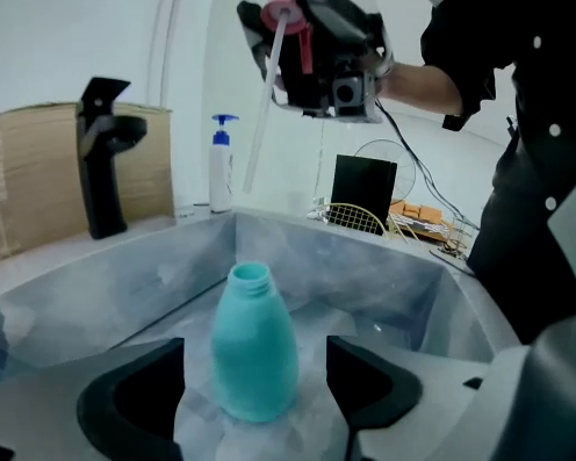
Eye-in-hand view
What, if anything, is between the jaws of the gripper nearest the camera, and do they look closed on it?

A teal bottle without a cap stands between the jaws, which look open rather than closed on it.

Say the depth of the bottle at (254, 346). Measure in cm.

8.8 cm

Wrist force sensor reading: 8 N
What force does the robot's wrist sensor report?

The wrist force sensor reports 8 N.

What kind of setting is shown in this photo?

It shows a grey sink basin set in a light counter, with white walls behind it.

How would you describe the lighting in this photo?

Bright, with a cool tint

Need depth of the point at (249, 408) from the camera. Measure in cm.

10.1 cm

